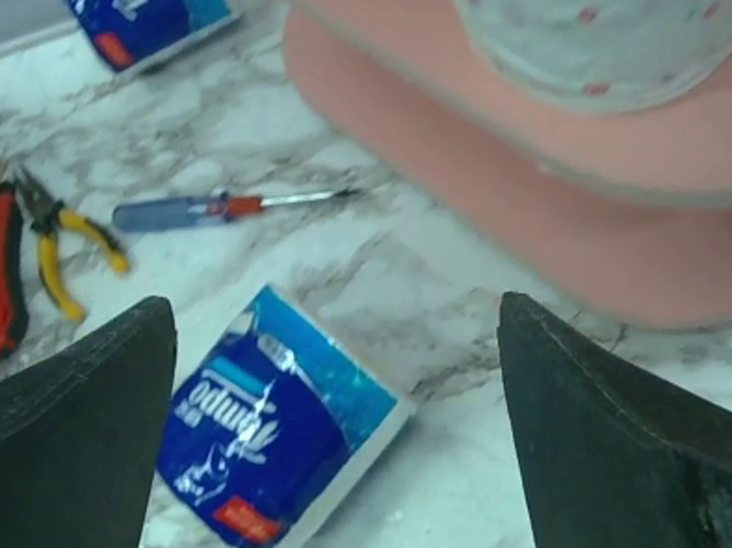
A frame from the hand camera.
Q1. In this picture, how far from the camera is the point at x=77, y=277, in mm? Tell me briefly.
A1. The point at x=77, y=277 lies at roughly 555 mm from the camera.

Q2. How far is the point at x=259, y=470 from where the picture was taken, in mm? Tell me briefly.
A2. Along the camera's viewing axis, the point at x=259, y=470 is 361 mm out.

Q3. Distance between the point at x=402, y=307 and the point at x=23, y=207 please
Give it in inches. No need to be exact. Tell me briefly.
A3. distance from the point at x=402, y=307 to the point at x=23, y=207 is roughly 13 in

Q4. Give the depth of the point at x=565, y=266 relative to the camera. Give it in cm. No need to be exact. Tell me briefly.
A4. The point at x=565, y=266 lies at roughly 43 cm from the camera.

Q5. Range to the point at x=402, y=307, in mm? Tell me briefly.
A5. The point at x=402, y=307 has a depth from the camera of 475 mm.

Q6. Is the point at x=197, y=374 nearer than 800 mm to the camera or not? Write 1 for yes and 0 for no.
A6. 1

